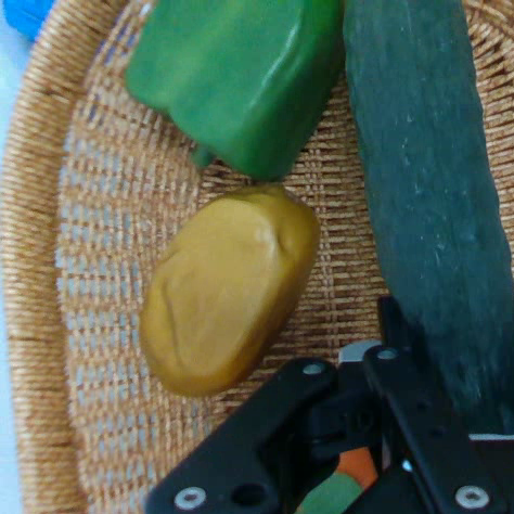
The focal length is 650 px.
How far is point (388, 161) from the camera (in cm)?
17.1
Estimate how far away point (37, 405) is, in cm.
25.3
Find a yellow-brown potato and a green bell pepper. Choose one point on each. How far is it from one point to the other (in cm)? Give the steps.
Yellow-brown potato: at (227, 288), depth ≈ 23.3 cm
Green bell pepper: at (233, 77), depth ≈ 22.2 cm
Gap in the image plane ≈ 7.2 cm
Depth gap = 23.3 - 22.2 = 1.1 cm
Distance = √(gap in the image plane² + depth gap²) = √(7.2² + 1.1²) = 7.3 cm
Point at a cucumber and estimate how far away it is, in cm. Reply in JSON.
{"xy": [434, 205], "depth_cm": 16.5}
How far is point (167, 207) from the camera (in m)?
0.289
